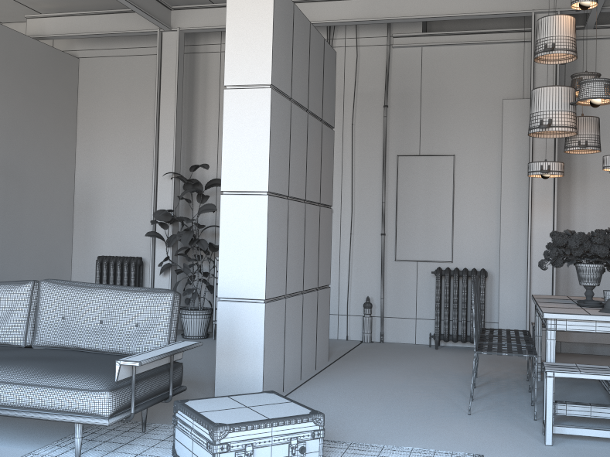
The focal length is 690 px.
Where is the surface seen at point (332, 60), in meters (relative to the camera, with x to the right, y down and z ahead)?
(0.29, -1.73, 7.06)

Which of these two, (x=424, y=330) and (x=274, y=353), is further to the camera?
(x=424, y=330)

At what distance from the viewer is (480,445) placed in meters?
4.27

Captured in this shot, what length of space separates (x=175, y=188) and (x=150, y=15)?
2.09 metres

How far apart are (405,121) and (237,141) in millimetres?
3787

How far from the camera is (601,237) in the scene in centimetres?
539

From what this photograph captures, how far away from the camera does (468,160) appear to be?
8.34m

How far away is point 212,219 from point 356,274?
2.11 metres

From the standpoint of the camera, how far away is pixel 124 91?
9.69 m

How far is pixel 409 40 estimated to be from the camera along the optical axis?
28.1ft

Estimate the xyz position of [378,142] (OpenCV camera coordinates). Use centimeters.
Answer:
(93, -109, 866)

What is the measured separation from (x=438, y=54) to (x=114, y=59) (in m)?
4.52

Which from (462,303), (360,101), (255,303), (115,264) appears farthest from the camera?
(115,264)

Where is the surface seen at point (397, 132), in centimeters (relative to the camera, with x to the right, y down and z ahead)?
(116, -121, 860)

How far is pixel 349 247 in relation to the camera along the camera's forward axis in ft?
28.5

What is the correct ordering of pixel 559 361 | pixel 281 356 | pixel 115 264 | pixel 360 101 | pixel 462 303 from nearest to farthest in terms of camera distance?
1. pixel 281 356
2. pixel 559 361
3. pixel 462 303
4. pixel 360 101
5. pixel 115 264

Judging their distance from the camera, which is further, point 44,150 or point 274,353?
point 44,150

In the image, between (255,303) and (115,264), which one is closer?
(255,303)

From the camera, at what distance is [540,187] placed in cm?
751

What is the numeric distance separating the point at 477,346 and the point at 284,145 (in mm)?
2192

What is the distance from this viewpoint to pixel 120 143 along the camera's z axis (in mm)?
9683

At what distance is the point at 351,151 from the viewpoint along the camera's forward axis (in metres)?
8.76

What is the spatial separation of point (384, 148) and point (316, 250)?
248 centimetres
